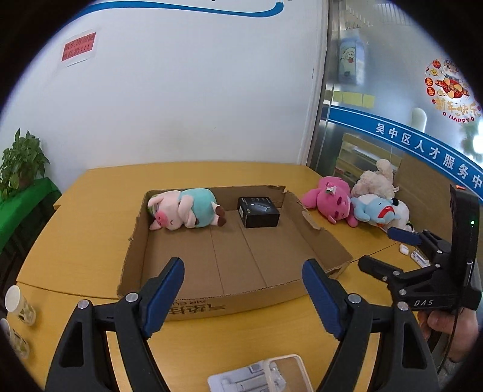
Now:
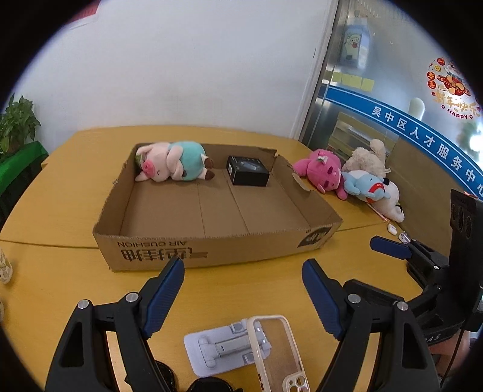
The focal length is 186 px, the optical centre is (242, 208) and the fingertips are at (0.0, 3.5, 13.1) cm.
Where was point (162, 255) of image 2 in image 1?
[183, 310]
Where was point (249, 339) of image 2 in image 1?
[266, 378]
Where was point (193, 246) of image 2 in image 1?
[212, 303]
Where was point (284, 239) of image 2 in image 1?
[296, 286]
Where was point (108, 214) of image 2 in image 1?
[128, 272]
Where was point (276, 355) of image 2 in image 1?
[290, 389]
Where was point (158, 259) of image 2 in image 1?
[180, 313]
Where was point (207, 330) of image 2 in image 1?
[229, 371]
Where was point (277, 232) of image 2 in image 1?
[291, 281]
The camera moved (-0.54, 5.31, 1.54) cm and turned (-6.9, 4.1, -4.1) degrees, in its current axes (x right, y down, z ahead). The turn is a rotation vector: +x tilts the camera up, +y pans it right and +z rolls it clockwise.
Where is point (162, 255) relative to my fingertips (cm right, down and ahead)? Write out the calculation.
Match in image 1: (183, 310)
Lens distortion: too large to triangulate
Depth ≈ 23.5 cm
Right of the camera ≈ -11.1 cm
Down from the camera ≈ 6.6 cm
Offset = (right, down, depth) − fingertips = (-11.1, 6.6, 23.5) − (0.0, 3.5, 13.1) = (-11.1, 3.1, 10.4) cm
If I closed now, would that point be between the fingertips? no
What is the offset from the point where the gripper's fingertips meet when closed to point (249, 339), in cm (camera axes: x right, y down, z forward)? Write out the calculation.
Match in image 1: (266, 378)
Lens distortion: too large to triangulate
Depth ≈ 19.2 cm
Right of the camera ≈ 0.9 cm
Down from the camera ≈ 16.7 cm
Offset = (right, down, depth) − fingertips = (0.9, 16.7, 19.2) − (0.0, 3.5, 13.1) = (0.9, 13.2, 6.1) cm
If I closed now, would that point be between the fingertips? no
